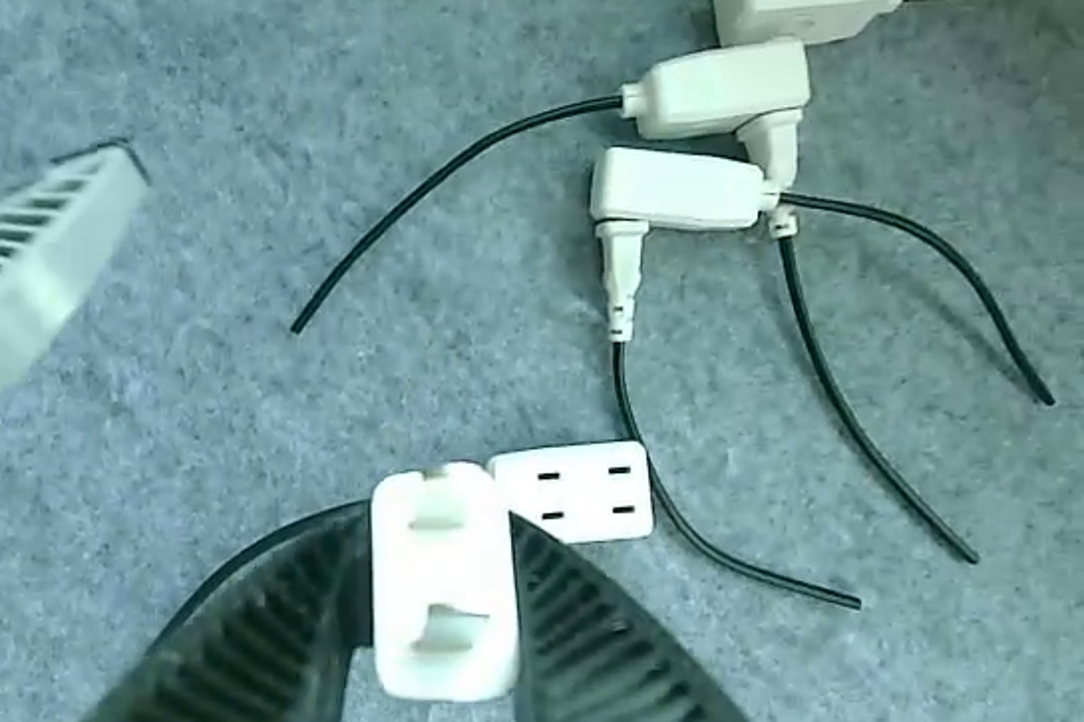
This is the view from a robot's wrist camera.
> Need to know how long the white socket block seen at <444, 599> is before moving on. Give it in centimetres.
3 centimetres
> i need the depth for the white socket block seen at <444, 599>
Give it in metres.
0.11 metres
